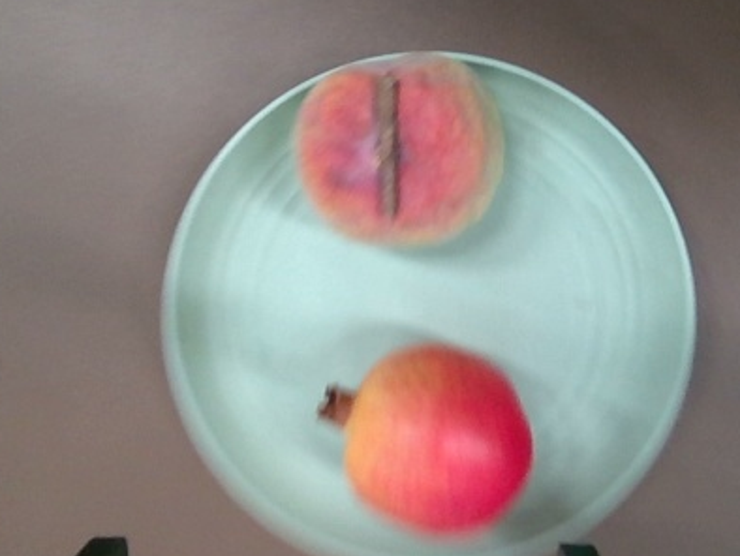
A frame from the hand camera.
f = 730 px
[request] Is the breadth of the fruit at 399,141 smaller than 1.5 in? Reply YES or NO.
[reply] NO
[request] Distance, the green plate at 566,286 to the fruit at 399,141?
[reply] 11.5 cm
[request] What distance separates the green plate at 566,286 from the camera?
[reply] 32.5 cm
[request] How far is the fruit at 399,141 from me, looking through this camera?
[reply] 25.2 cm
